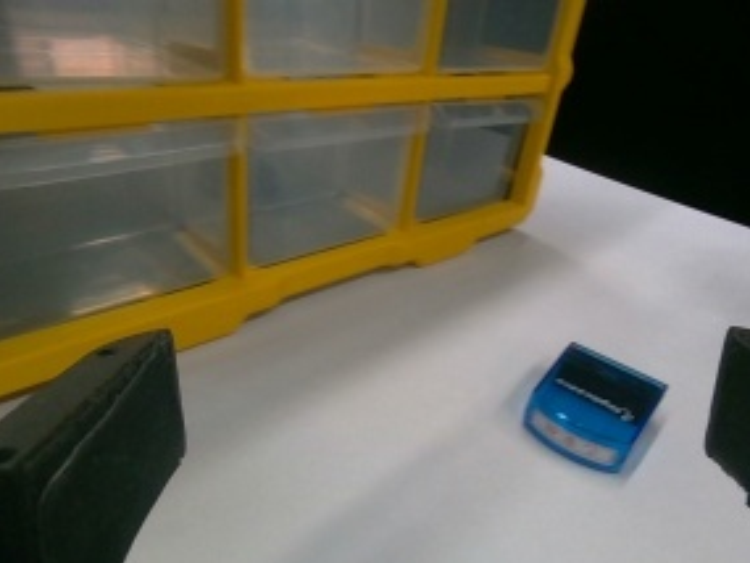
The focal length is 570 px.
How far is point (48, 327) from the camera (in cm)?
23.5
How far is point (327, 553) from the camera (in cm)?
19.1
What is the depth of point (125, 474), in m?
0.074
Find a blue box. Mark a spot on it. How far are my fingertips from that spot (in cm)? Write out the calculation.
Where the fingertips would meet: at (436, 348), depth ~ 11.2 cm
Blue box: at (596, 398), depth ~ 25.3 cm
Ahead = object depth - fingertip depth = 25.3 - 11.2 = 14.1 cm
Right of the fingertips ~ 8.5 cm
Down from the fingertips ~ 3.1 cm
Straight-line distance = sqrt(ahead**2 + right**2 + down**2) = sqrt(14.1**2 + 8.5**2 + 3.1**2) = 16.8 cm
